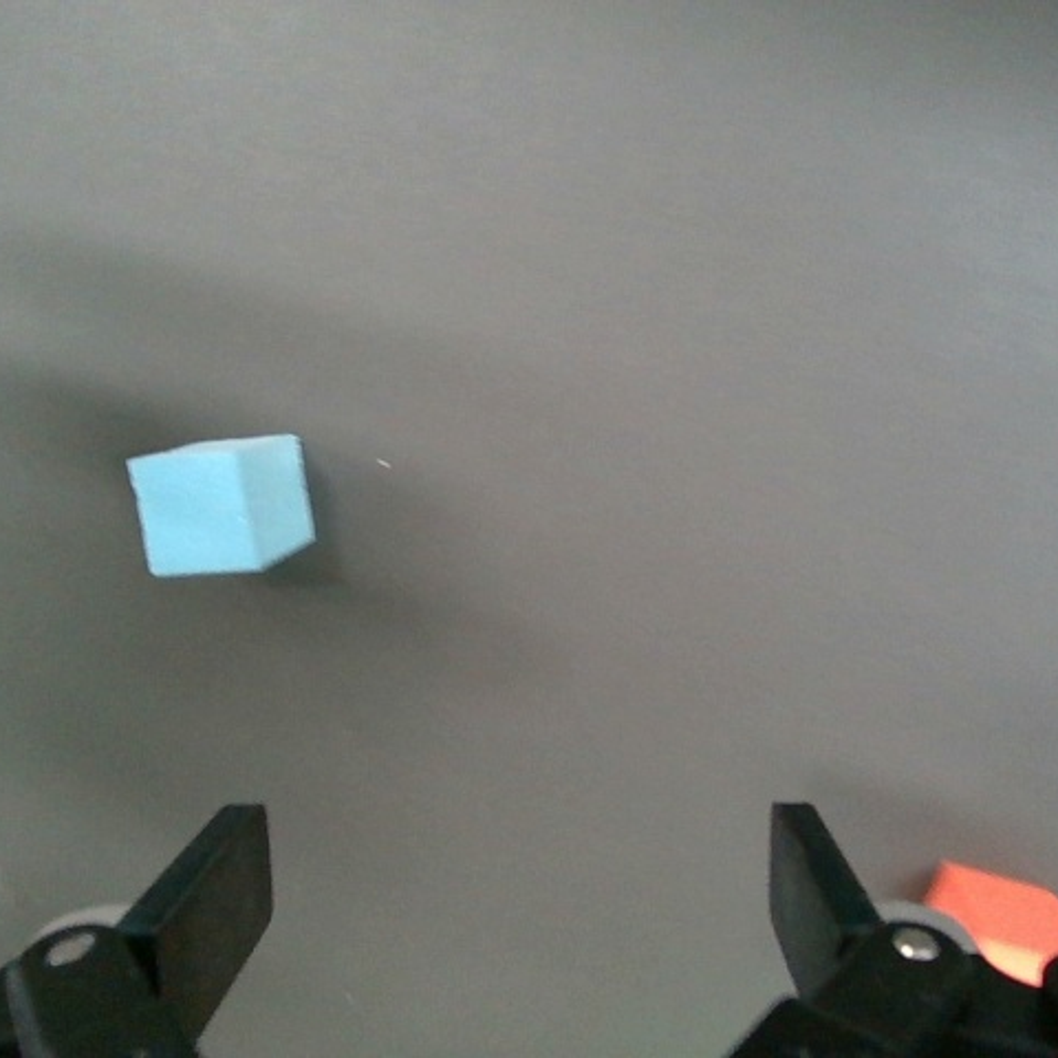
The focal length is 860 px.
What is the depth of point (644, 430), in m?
0.436
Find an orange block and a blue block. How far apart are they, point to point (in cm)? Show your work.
Orange block: pixel (1017, 920), depth ≈ 43.3 cm
Blue block: pixel (223, 505), depth ≈ 41.4 cm
Gap across the image ≈ 45.1 cm
Depth gap = 43.3 - 41.4 = 1.9 cm
Total distance = √(gap across the image² + depth gap²) = √(45.1² + 1.9²) = 45.1 cm
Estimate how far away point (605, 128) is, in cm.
40.6
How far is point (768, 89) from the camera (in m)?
0.392
